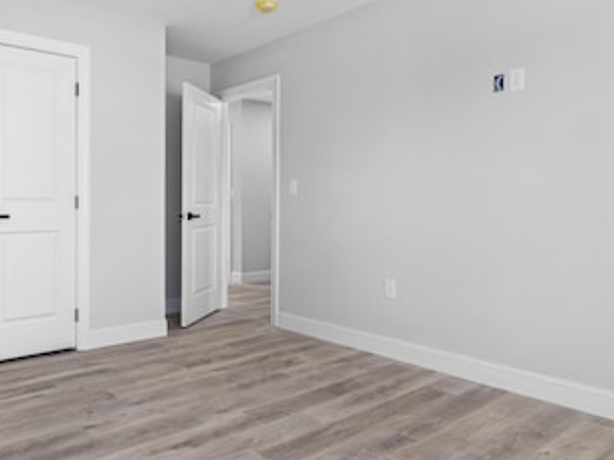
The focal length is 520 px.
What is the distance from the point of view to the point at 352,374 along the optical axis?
3.44m

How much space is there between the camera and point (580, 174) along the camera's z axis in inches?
115

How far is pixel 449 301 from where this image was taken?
138 inches

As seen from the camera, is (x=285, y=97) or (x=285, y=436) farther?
(x=285, y=97)

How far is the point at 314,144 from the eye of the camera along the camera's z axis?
435 centimetres

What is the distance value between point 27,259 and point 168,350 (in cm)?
121

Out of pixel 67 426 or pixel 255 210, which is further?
pixel 255 210

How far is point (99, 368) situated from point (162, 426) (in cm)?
110

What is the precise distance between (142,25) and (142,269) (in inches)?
77.8

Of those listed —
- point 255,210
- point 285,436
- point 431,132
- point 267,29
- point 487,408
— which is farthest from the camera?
point 255,210

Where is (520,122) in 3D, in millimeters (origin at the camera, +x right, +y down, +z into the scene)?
(1235, -649, 3143)

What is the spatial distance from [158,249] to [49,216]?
906 mm

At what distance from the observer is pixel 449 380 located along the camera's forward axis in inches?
133

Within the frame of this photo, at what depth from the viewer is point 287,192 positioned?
461 centimetres

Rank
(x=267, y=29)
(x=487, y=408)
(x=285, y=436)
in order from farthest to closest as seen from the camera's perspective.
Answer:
(x=267, y=29) → (x=487, y=408) → (x=285, y=436)

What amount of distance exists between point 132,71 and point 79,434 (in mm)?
2741

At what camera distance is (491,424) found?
8.96 feet

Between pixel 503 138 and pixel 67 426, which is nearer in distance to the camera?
pixel 67 426

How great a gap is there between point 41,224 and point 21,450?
5.94 feet

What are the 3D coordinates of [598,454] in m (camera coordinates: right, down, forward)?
(1.25, 0.97, 2.45)

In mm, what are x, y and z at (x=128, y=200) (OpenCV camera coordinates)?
(-1445, -244, 4023)

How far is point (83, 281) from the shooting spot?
12.4 feet

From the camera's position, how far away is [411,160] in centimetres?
370
